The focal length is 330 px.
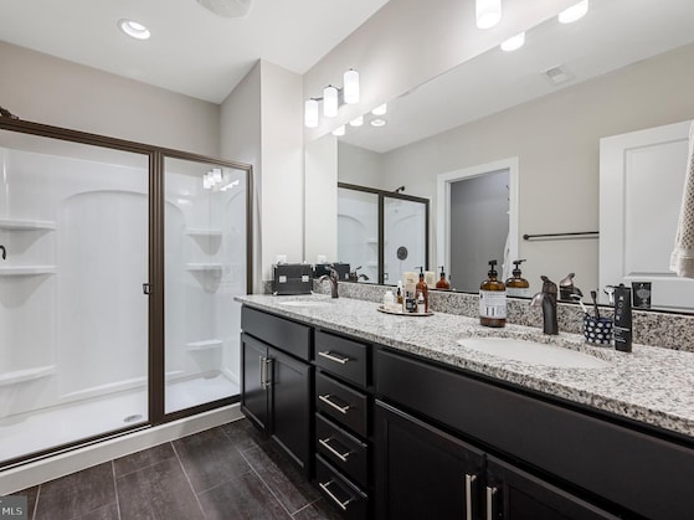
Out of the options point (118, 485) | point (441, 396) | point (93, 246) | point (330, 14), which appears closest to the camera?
point (441, 396)

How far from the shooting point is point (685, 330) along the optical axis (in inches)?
37.0

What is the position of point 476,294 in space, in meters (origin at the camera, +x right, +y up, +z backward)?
(0.56, -0.15, -1.46)

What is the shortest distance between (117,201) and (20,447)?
1595 mm

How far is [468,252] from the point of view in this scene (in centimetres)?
151

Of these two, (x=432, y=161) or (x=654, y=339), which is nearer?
(x=654, y=339)

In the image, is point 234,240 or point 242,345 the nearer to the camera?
point 242,345

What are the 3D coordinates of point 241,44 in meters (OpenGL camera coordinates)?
(-0.69, 1.41, -2.15)

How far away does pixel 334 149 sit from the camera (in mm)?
2237

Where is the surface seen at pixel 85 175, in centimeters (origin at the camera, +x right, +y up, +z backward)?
(-186, 60, -231)

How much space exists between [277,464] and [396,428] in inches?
40.5

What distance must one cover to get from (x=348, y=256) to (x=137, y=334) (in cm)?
172

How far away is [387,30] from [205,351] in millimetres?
2471

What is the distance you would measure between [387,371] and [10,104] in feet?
9.53

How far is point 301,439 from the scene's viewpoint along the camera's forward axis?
1455 millimetres

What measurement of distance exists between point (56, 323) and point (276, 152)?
6.39 feet

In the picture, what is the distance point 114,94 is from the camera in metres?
2.47

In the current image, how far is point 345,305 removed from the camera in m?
1.83

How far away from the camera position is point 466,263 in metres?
1.52

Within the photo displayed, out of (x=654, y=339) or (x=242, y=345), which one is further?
(x=242, y=345)

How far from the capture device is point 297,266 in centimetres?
229

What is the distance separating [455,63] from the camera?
60.0 inches

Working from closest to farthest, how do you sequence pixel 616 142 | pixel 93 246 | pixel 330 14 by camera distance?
1. pixel 616 142
2. pixel 330 14
3. pixel 93 246
